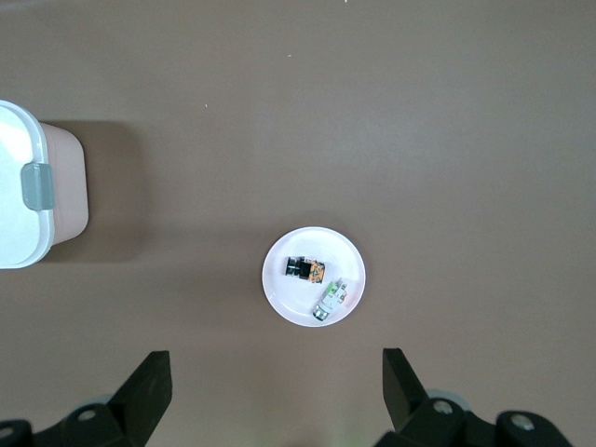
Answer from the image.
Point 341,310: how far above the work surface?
0.7 inches
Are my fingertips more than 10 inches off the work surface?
yes
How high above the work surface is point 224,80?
0.0 inches
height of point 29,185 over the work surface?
6.3 inches
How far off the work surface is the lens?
25.3 inches
